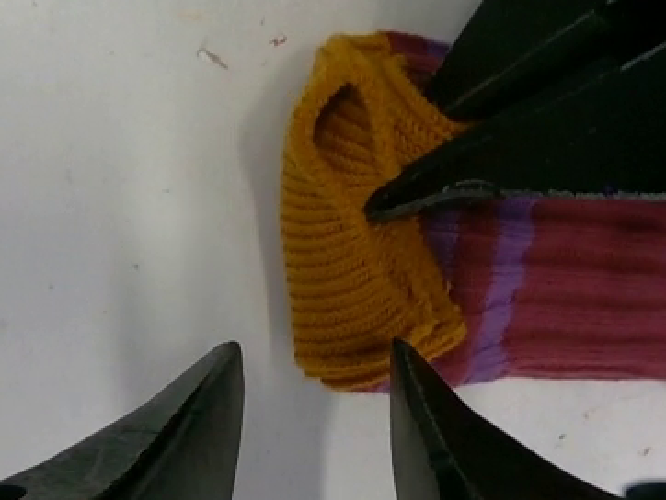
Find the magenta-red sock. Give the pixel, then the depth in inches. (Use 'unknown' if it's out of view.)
(655, 295), 7in

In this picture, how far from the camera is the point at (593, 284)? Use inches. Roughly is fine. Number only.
7

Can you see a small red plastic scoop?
no

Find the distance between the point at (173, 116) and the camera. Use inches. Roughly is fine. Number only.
6

